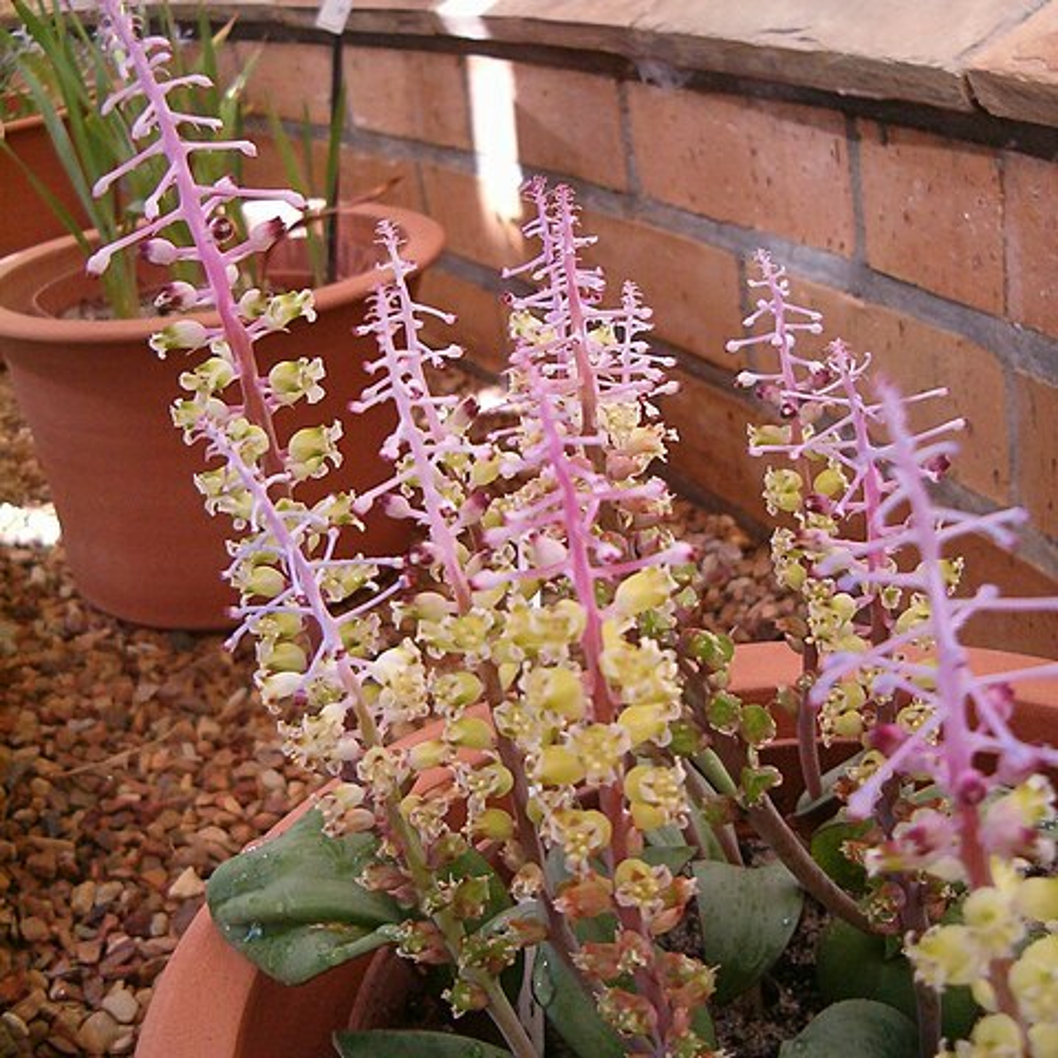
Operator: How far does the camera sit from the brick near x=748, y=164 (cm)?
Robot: 204
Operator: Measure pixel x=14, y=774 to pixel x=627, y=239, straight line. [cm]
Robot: 72
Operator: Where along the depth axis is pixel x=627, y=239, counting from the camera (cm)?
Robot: 228
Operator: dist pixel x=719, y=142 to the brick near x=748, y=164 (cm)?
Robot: 5
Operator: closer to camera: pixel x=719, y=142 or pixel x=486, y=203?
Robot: pixel x=719, y=142
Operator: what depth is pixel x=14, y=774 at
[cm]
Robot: 212
